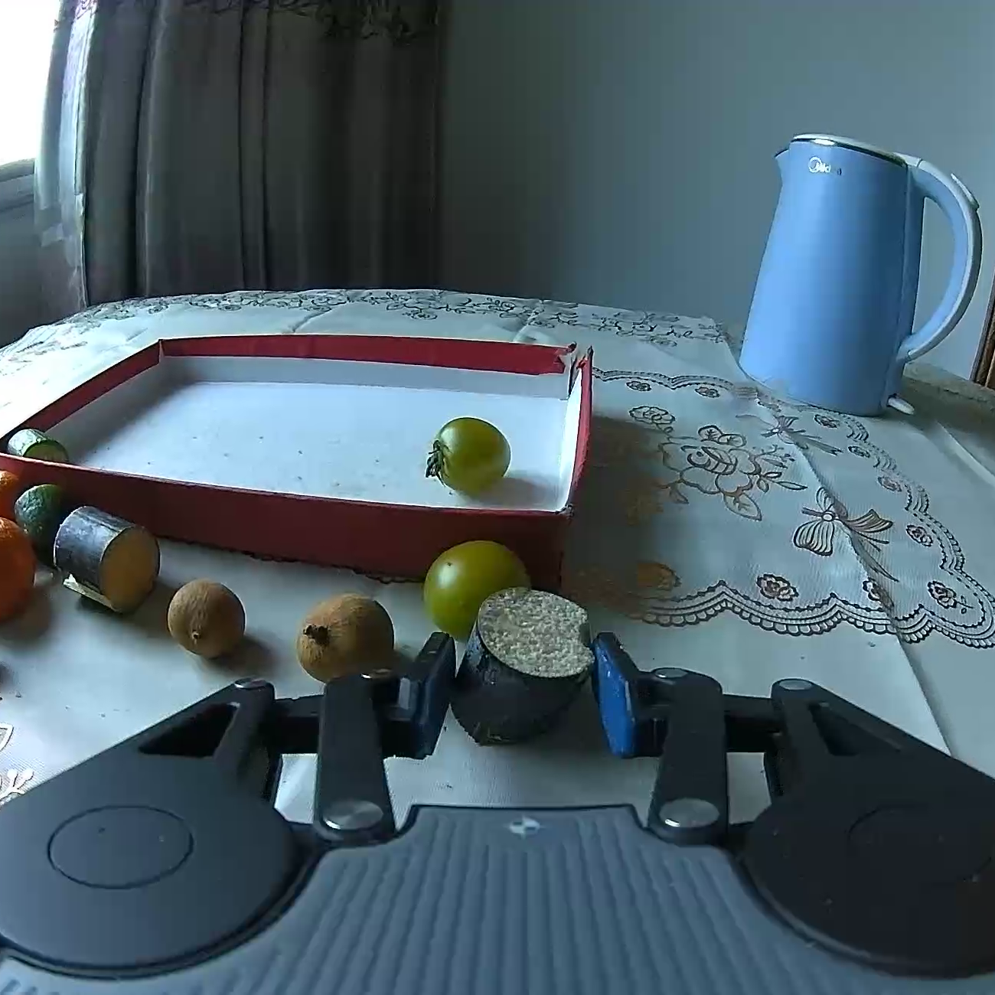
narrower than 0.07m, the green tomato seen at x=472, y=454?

yes

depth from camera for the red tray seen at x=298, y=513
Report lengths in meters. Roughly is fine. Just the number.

0.19

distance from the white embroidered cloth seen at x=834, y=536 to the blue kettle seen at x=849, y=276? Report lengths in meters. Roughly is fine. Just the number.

0.25

